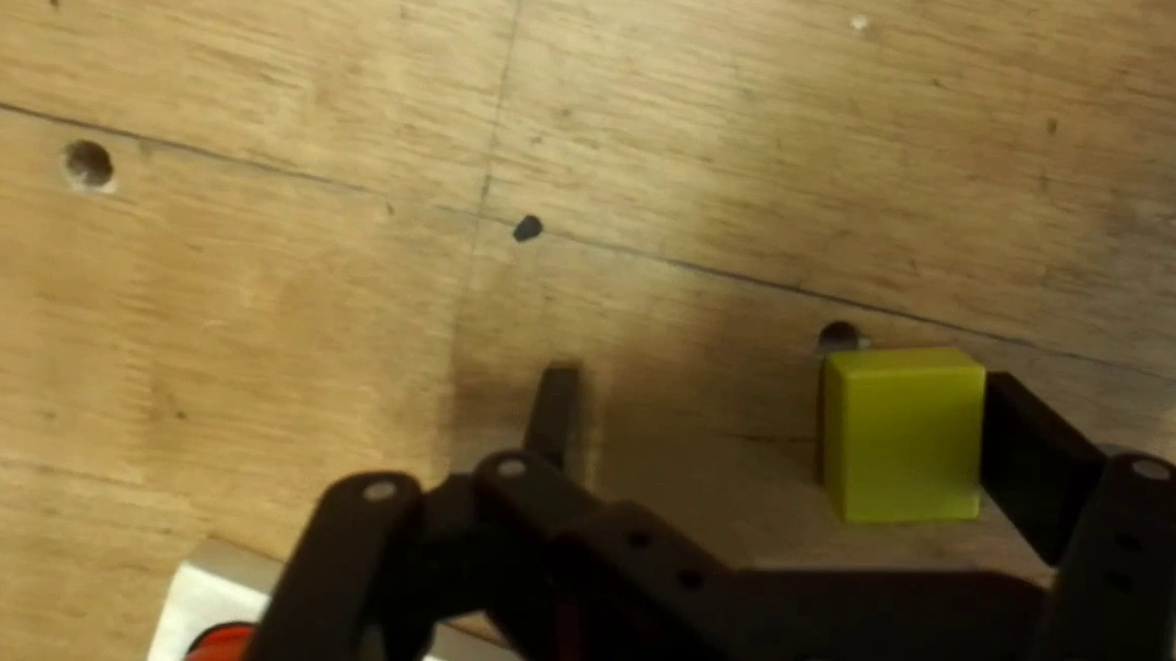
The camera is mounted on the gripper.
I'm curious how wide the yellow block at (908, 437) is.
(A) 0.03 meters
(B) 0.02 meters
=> (A) 0.03 meters
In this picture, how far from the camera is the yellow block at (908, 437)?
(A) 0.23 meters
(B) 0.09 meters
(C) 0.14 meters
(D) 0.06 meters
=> (C) 0.14 meters
